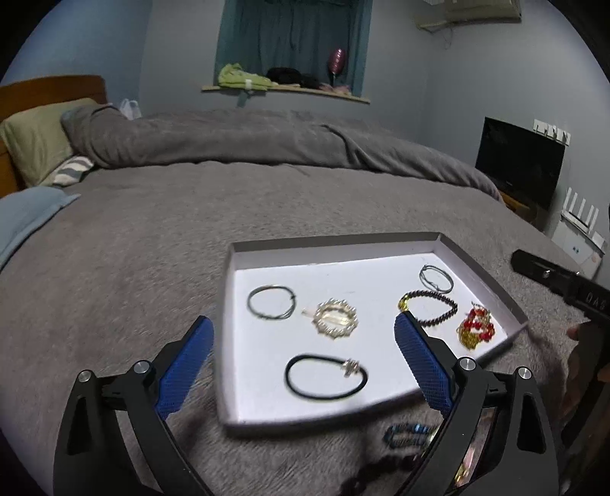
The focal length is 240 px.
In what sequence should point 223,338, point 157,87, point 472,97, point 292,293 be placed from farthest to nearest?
point 157,87 > point 472,97 > point 292,293 > point 223,338

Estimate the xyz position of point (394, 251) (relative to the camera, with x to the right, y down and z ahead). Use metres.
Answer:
(0.121, -0.002, 0.301)

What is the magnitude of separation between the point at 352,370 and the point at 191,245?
24.9 cm

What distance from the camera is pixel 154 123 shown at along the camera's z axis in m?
0.728

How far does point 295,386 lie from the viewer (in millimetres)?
152

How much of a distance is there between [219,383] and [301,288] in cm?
14.0

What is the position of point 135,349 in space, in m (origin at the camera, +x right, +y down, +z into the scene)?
(-0.147, 0.084, 0.153)

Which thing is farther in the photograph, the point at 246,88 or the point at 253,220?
the point at 246,88

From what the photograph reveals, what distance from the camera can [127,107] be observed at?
1.187 metres

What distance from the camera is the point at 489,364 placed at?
0.154 meters

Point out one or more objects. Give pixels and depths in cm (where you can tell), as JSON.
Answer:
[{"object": "thin wire bangle", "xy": [272, 301]}, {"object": "grey bed", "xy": [267, 214], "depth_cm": 38.5}, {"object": "pearl-ringed clip", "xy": [336, 319], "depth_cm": 21.2}, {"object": "white tray", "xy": [336, 244], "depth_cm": 27.8}, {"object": "black hair tie", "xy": [326, 378]}]

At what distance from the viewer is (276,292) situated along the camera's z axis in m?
0.237

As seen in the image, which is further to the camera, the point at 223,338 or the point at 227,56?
the point at 227,56

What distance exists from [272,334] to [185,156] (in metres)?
0.657

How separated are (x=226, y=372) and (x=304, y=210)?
0.314m

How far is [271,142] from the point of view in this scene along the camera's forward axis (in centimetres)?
65.0

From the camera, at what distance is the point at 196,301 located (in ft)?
0.695

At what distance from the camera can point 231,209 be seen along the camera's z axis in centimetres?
38.9
